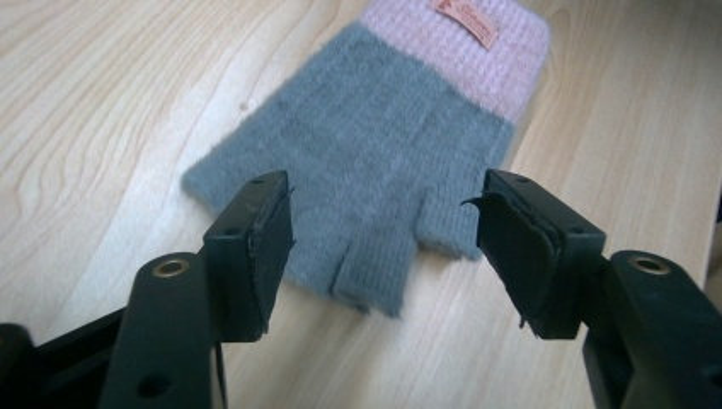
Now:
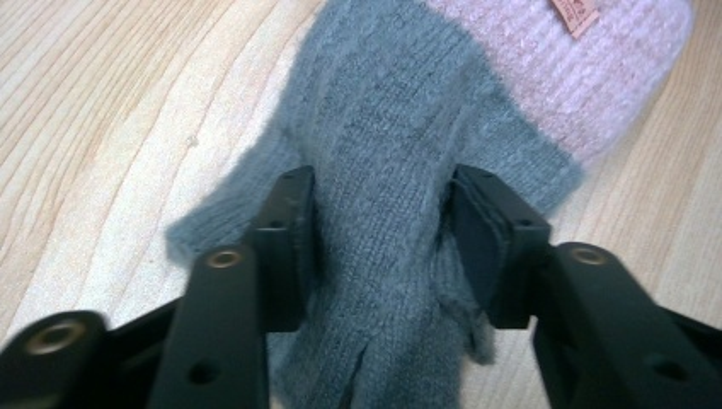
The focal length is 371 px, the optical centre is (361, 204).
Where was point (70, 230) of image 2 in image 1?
[152, 163]
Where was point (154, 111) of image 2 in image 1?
[213, 83]
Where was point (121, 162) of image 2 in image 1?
[190, 118]
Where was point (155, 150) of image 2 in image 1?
[216, 111]
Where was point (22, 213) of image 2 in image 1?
[113, 150]
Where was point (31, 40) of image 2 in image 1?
[112, 24]
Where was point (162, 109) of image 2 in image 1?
[220, 83]
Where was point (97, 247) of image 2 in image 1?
[174, 176]
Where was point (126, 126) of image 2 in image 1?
[192, 93]
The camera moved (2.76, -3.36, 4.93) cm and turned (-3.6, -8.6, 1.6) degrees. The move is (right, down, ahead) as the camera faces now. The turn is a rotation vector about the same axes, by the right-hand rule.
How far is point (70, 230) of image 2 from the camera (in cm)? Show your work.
Same point in image 1: (152, 163)
Lens distortion: small
With the camera's turn undone = (152, 163) rotated by (3.6, 8.6, -1.6) degrees = (218, 148)
Disparity in x = 218 - 70 = 148 px
Pixels from centre = 218 - 361 = -143 px
Depth = (focal length * move right - pixels from centre * move ahead) / disparity = (371 * 2.76 - (-143) * 4.93) / 148 = (1023.96 - (-704.99)) / 148 = 1728.95 / 148 = 11.7 cm
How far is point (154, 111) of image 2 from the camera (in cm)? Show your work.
Same point in image 1: (213, 83)
Lens distortion: small
With the camera's turn undone = (213, 83) rotated by (3.6, 8.6, -1.6) degrees = (268, 66)
Disparity in x = 268 - 154 = 114 px
Pixels from centre = 268 - 361 = -93 px
Depth = (focal length * move right - pixels from centre * move ahead) / disparity = (371 * 2.76 - (-93) * 4.93) / 114 = (1023.96 - (-458.49)) / 114 = 1482.45 / 114 = 13.0 cm
